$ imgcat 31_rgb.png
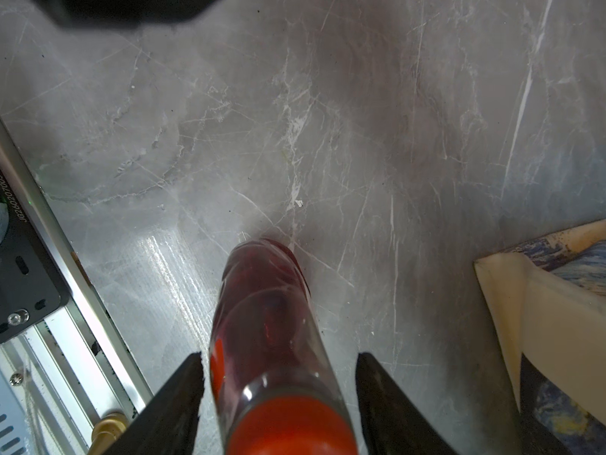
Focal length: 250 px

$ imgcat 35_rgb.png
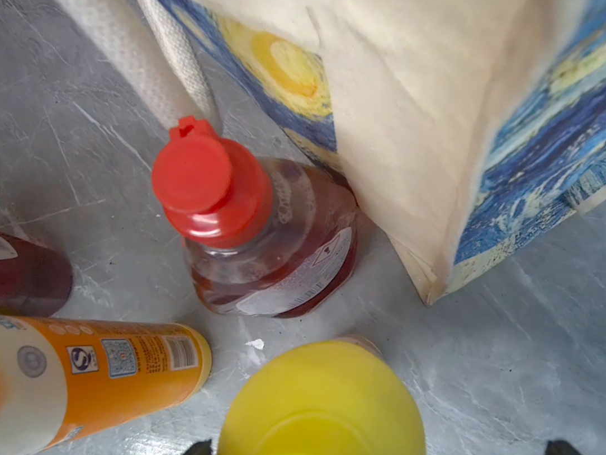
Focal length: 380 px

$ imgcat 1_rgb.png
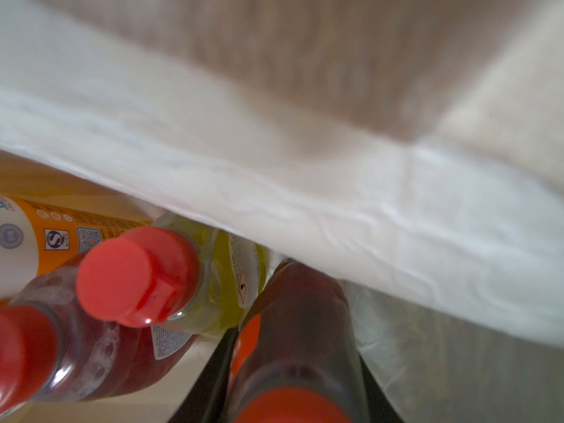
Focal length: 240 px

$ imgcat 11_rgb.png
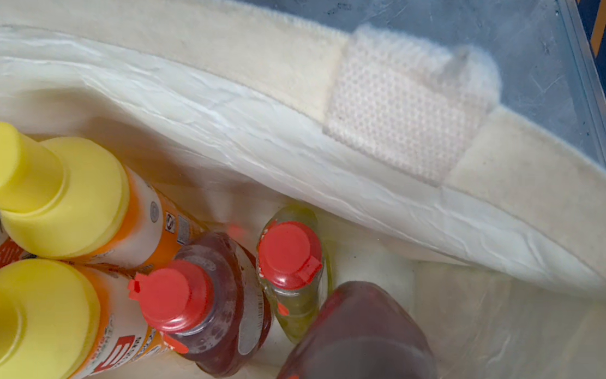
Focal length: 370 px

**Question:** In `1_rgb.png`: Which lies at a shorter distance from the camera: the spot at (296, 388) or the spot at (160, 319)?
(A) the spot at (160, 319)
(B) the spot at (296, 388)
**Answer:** B

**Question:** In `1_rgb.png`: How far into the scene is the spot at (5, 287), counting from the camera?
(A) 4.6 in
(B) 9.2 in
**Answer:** A

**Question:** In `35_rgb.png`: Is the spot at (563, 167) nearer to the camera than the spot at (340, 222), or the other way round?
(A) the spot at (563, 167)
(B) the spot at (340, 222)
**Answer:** A

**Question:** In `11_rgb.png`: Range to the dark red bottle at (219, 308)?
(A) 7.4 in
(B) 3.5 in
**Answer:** A

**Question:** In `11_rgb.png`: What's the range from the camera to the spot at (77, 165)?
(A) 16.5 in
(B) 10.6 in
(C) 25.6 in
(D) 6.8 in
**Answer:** D

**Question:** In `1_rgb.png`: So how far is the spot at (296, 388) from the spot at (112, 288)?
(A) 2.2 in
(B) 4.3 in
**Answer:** A

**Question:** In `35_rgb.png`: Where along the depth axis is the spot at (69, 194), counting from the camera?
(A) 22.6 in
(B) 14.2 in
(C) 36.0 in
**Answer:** B

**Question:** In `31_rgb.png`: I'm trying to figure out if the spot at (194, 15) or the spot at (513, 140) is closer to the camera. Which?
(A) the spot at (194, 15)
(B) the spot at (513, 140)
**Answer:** A

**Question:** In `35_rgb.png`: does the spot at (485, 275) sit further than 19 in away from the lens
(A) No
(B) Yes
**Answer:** A

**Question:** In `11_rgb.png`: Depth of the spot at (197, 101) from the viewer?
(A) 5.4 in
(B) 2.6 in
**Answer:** A

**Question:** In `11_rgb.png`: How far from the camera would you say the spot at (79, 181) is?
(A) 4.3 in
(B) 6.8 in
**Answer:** B

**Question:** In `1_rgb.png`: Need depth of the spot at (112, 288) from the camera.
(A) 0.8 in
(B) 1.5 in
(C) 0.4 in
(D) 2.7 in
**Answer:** D

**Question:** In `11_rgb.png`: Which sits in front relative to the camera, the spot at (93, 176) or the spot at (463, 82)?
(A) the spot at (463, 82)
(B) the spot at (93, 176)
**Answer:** A

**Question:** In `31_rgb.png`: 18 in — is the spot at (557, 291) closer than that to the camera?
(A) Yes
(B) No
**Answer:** A

